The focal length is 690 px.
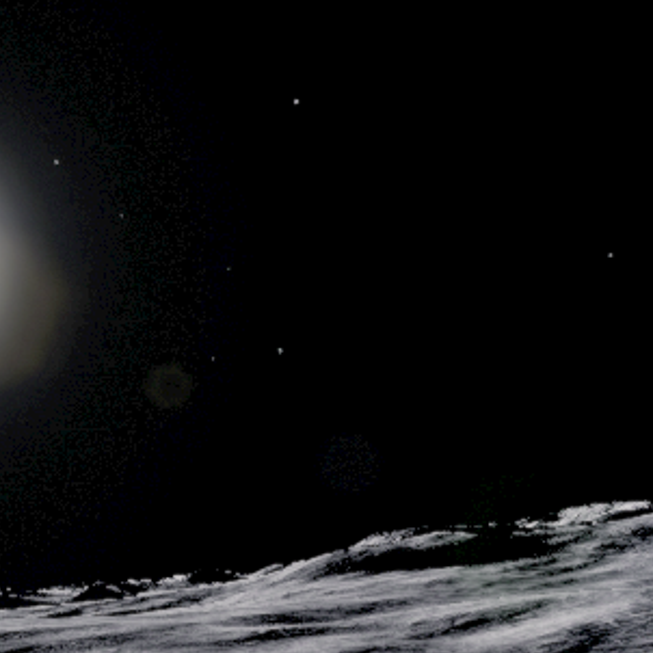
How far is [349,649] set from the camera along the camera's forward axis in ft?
197

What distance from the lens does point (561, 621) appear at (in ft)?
212

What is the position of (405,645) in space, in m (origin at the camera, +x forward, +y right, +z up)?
(62.12, 7.15, -30.52)

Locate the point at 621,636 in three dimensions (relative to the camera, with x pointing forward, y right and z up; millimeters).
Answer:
(54257, 22812, -25091)

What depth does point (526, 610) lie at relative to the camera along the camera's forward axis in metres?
74.8

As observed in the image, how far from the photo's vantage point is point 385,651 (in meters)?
58.2

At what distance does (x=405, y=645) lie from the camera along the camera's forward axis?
6212 centimetres

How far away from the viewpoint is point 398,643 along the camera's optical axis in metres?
64.1

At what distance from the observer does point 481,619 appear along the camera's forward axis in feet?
243

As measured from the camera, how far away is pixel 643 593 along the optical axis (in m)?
76.5

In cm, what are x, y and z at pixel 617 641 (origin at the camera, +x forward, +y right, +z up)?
(5307, 2203, -2491)

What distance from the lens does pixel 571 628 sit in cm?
6013
